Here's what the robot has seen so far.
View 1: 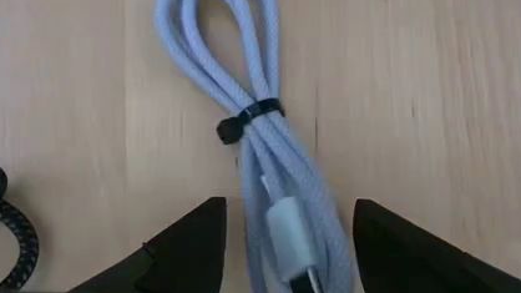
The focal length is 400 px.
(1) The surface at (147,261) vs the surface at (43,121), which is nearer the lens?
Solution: The surface at (147,261) is nearer the lens.
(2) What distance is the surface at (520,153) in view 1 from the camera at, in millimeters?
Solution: Looks like 126 mm.
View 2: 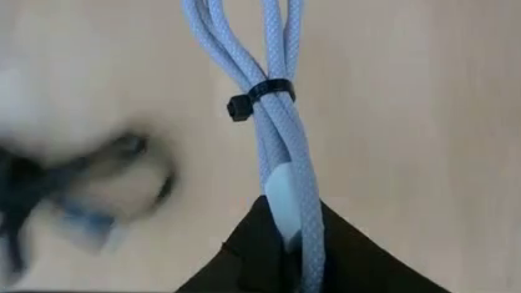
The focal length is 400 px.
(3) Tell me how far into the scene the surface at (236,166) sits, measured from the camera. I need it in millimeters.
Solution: 197 mm, roughly.
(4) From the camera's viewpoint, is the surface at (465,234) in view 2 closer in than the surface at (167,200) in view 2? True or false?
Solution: True
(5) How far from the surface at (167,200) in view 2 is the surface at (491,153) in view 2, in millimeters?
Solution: roughly 154 mm
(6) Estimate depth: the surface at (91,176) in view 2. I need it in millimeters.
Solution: Its depth is about 221 mm.
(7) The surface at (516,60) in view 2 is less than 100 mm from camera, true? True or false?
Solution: False
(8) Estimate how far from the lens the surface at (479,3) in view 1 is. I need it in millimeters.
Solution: Its depth is about 131 mm.
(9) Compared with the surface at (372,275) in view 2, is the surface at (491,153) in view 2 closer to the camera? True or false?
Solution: False
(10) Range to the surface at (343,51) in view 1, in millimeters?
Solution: Approximately 129 mm.
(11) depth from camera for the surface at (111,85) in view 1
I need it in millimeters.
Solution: That's 128 mm.
